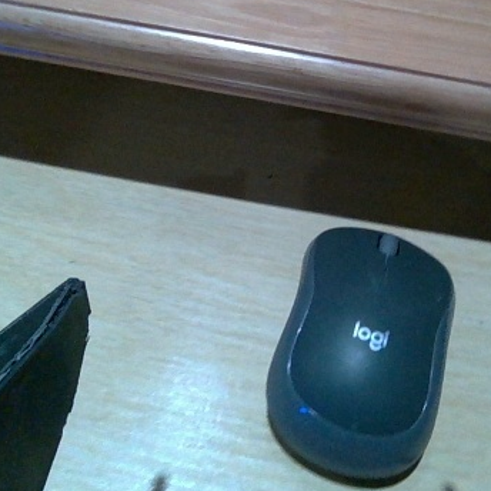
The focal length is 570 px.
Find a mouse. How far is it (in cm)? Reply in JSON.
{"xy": [364, 348], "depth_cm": 17.6}
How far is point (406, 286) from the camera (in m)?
0.19
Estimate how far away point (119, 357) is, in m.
0.20
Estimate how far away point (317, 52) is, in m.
0.21
